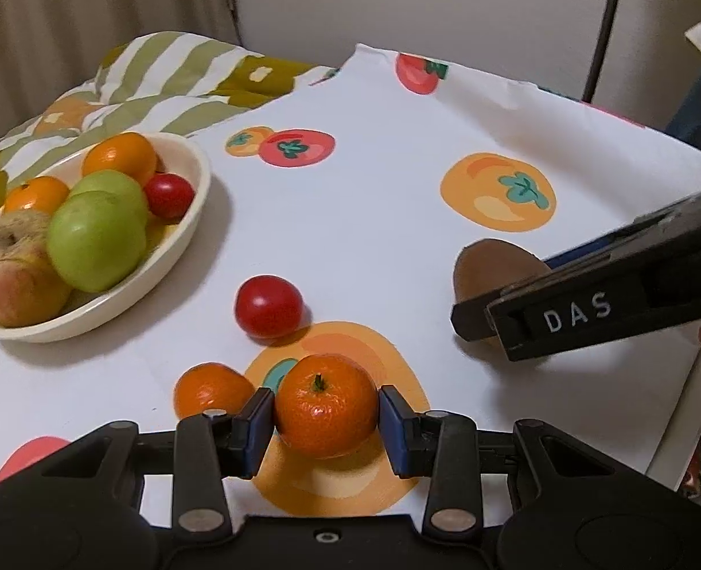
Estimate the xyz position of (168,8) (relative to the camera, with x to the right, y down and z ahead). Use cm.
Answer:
(-57.1, -90.4, 107.9)

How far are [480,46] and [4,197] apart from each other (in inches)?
38.47

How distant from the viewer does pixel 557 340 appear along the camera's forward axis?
0.106m

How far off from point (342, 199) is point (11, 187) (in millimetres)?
726

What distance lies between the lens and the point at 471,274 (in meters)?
0.197

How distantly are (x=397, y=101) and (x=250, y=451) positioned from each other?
35.2cm

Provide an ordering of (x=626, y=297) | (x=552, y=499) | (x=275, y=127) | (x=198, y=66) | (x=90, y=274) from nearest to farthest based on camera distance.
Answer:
(x=552, y=499) < (x=626, y=297) < (x=90, y=274) < (x=275, y=127) < (x=198, y=66)

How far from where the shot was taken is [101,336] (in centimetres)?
21.2

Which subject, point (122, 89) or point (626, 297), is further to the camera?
point (122, 89)

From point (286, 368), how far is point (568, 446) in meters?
0.139

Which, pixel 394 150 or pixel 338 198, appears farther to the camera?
pixel 394 150

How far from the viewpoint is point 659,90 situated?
1.715ft

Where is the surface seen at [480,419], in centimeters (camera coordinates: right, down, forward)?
(5.8, 5.8, 17.6)

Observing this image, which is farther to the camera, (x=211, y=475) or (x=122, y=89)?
(x=122, y=89)

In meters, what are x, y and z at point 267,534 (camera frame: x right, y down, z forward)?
(-0.013, 0.039, 0.058)

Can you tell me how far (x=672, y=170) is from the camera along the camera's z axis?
0.216 metres

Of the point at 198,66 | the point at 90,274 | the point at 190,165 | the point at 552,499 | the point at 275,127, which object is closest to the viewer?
the point at 552,499

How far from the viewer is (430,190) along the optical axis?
0.924ft

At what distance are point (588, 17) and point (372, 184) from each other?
0.606m

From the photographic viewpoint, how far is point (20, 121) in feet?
3.038

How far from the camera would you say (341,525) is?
6.1 centimetres

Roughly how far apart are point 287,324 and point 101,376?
0.346 feet

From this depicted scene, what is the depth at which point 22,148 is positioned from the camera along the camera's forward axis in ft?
2.110
